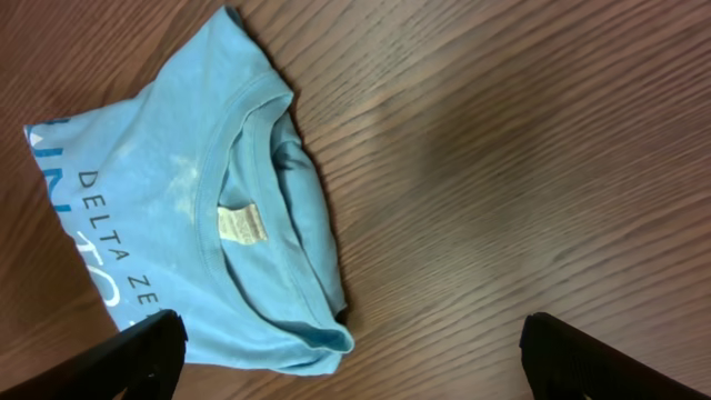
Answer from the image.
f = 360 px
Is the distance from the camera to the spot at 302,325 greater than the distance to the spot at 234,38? yes
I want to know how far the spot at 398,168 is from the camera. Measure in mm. 255 mm
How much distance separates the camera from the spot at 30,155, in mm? 321 mm
